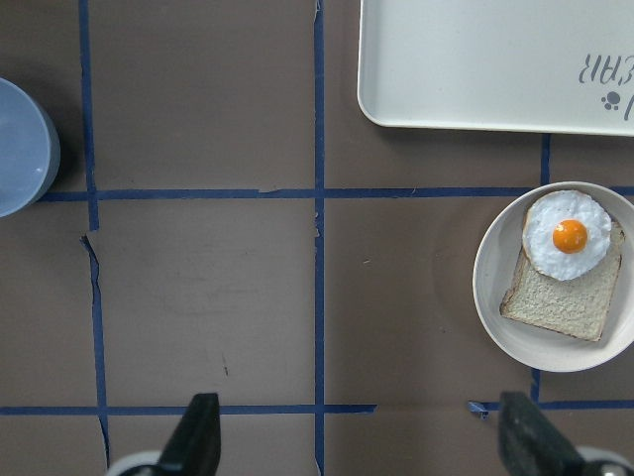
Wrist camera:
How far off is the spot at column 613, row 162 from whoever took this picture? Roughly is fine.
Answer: 49 centimetres
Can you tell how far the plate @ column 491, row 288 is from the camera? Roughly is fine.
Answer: 49 centimetres
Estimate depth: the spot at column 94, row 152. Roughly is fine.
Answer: 48 centimetres
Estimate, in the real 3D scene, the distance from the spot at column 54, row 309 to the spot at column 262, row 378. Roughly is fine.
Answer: 24 centimetres
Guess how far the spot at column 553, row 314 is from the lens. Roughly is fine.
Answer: 48 centimetres
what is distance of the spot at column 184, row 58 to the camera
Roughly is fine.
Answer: 47 centimetres
